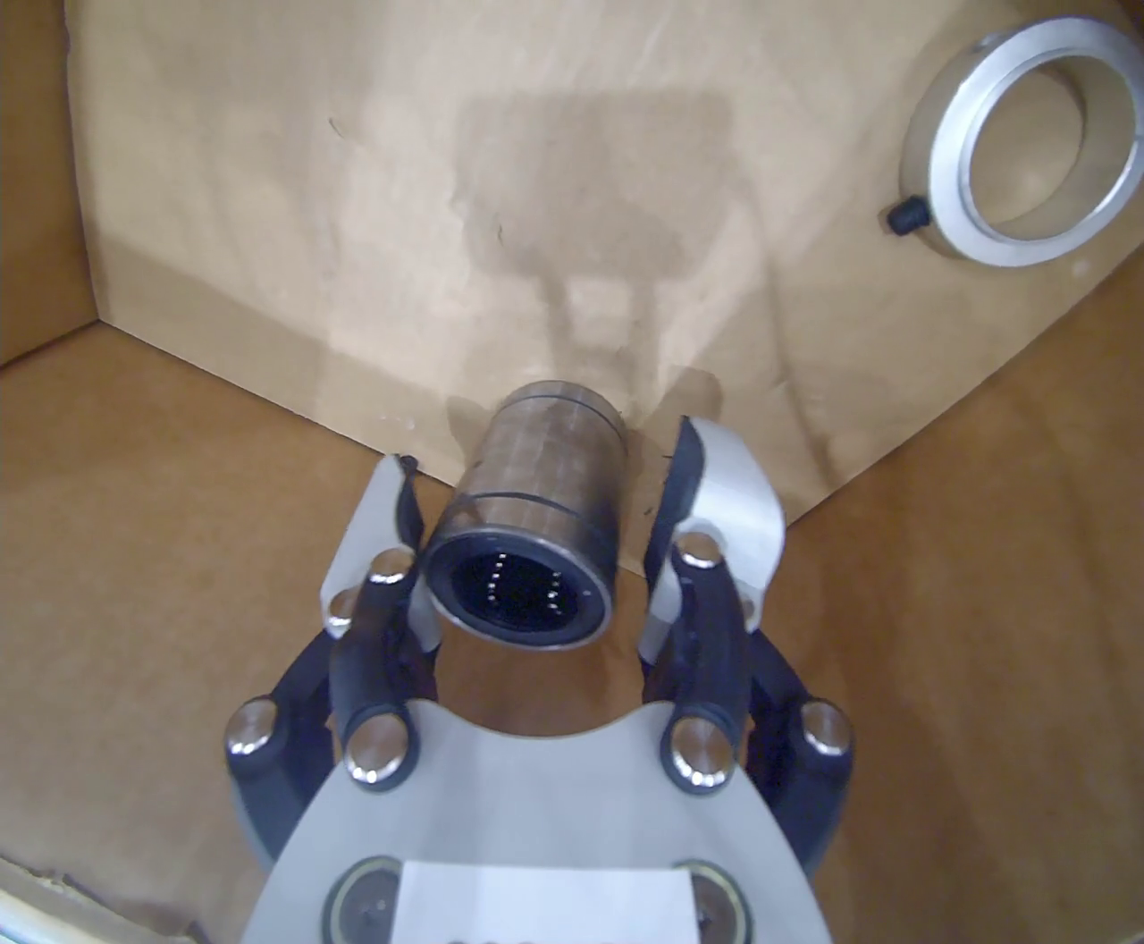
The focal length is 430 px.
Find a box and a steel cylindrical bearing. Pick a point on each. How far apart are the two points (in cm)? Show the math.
Box: pixel (270, 180), depth ≈ 11.8 cm
Steel cylindrical bearing: pixel (534, 518), depth ≈ 9.7 cm
Difference in the image plane ≈ 12.2 cm
Depth difference = 11.8 - 9.7 = 2.1 cm
Straight-line distance = √(difference in the image plane² + depth difference²) = √(12.2² + 2.1²) = 12.4 cm
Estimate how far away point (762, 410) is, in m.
0.137
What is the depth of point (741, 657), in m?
0.069
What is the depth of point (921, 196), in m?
0.087
